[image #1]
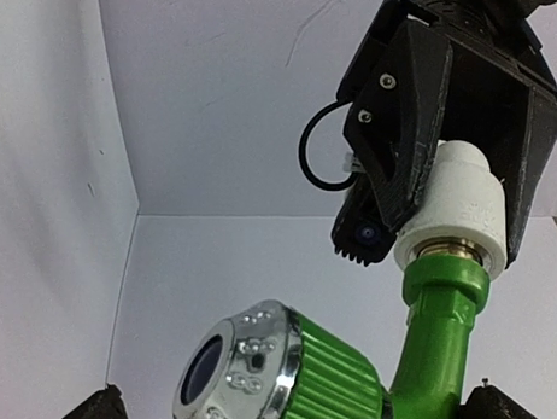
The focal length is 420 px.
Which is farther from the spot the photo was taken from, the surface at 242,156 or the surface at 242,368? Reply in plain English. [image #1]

Depth comparison of the surface at 242,156 and the surface at 242,368: the farther is the surface at 242,156.

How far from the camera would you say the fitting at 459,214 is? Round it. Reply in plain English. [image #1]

Along the camera's viewing axis, the fitting at 459,214 is 12 cm out.

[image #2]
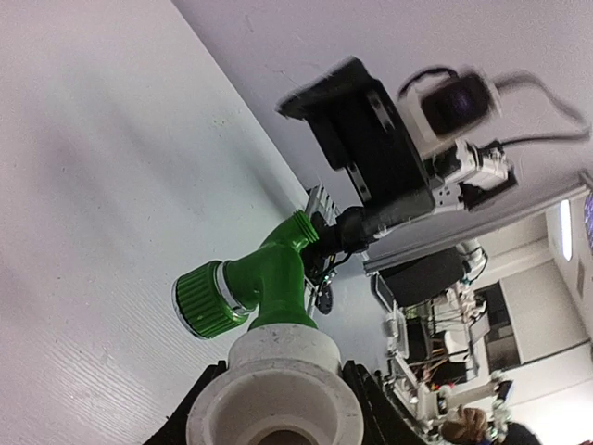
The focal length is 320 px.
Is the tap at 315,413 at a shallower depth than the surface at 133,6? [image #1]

Yep.

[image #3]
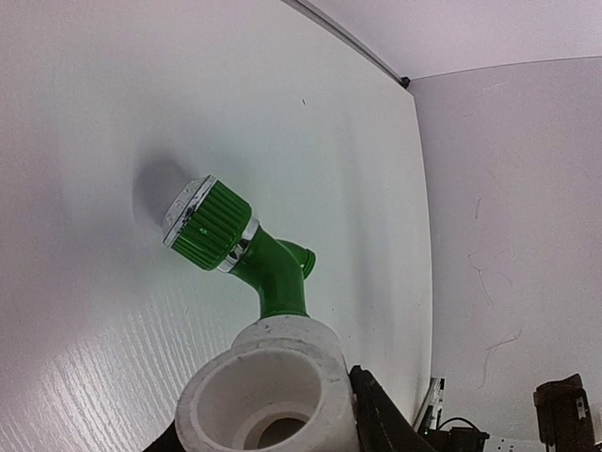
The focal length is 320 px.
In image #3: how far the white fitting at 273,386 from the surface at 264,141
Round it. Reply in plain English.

The Euclidean distance from the white fitting at 273,386 to the surface at 264,141 measures 17 cm.

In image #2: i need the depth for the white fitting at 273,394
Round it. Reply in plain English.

From where the picture was taken, the white fitting at 273,394 is about 7 cm away.

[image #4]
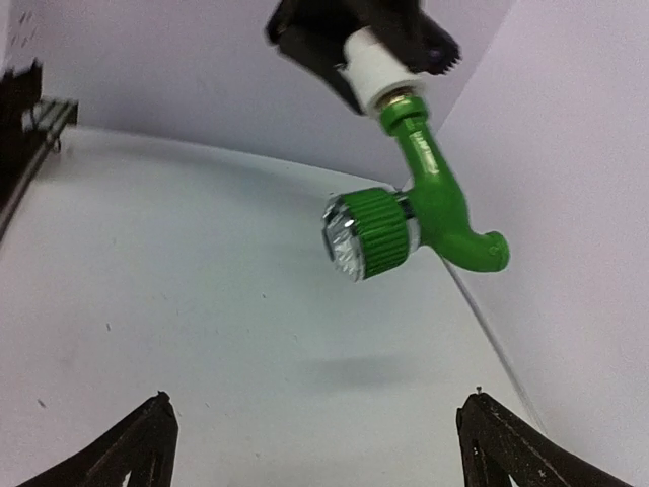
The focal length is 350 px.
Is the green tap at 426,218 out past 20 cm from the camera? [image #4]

Nope.

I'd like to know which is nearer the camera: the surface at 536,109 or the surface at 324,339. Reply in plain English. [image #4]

In the comparison between the surface at 536,109 and the surface at 324,339, the closer to the camera is the surface at 324,339.

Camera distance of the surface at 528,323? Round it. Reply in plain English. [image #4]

The z-distance from the camera to the surface at 528,323 is 51 cm.

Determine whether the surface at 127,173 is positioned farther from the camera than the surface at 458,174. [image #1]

Yep.

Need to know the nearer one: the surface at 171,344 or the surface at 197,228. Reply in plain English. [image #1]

Between the surface at 171,344 and the surface at 197,228, the one closer to the camera is the surface at 171,344.

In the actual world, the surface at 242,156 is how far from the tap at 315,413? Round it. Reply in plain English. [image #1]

From the surface at 242,156 to the tap at 315,413 it is 64 cm.

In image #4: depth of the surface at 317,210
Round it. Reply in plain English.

Looking through the camera, the surface at 317,210 is about 60 cm away.

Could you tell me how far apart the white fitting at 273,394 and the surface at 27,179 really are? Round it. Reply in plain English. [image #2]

The segment joining the white fitting at 273,394 and the surface at 27,179 has a length of 34 cm.

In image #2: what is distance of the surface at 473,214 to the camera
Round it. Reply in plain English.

The distance between the lens and the surface at 473,214 is 77 cm.

